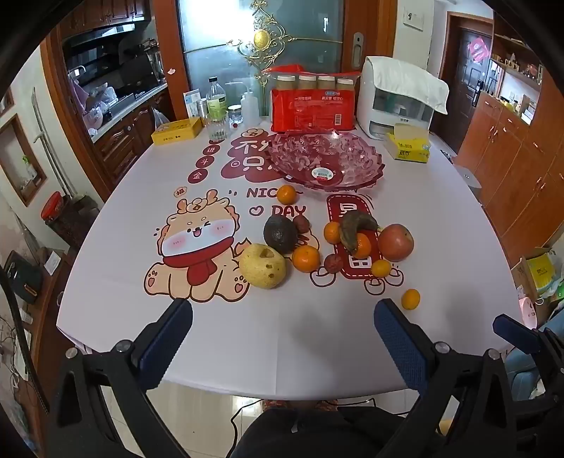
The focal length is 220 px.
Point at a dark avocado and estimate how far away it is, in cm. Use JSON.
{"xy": [280, 233], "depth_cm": 35.0}
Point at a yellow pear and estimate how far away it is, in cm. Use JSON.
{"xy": [262, 266], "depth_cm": 30.4}
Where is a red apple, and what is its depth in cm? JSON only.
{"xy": [396, 242], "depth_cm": 33.4}
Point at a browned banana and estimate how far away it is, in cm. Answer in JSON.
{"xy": [354, 227], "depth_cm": 34.4}
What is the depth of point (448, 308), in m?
0.30
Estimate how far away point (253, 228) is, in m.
0.42
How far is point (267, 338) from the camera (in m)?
0.30
